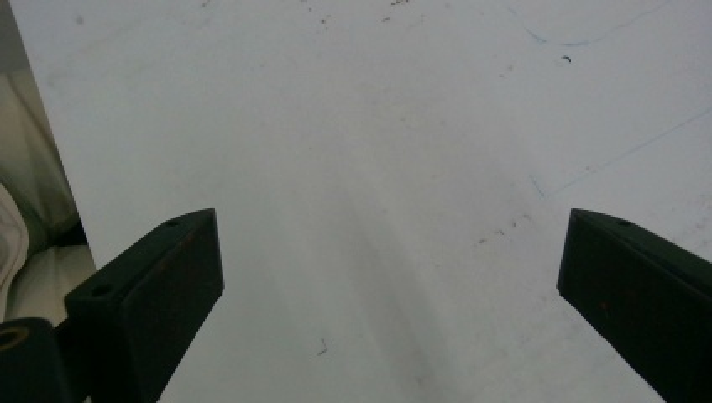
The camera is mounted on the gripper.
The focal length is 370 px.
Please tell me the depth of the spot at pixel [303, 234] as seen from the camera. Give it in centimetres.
about 20.7 centimetres
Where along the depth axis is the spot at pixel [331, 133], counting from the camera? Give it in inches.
about 8.7 inches
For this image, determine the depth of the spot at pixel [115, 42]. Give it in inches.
about 9.4 inches
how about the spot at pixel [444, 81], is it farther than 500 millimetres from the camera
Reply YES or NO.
NO
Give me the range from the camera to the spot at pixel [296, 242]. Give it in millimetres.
about 205 millimetres
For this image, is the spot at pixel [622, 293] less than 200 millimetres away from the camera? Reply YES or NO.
YES
